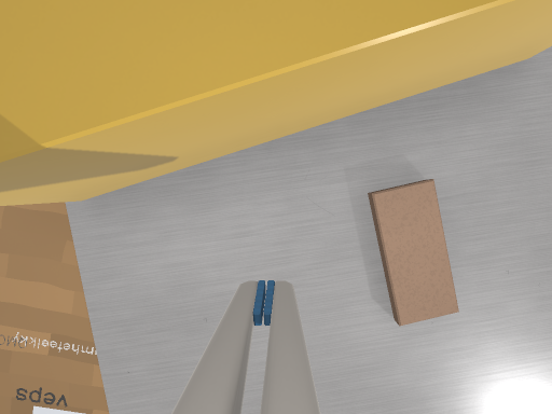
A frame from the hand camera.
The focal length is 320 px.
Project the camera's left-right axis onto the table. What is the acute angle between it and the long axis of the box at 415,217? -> 77 degrees
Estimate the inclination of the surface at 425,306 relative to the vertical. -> 90 degrees
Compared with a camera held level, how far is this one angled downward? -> 86 degrees
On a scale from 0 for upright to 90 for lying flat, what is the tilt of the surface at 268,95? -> 0 degrees
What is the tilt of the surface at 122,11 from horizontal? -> 0 degrees
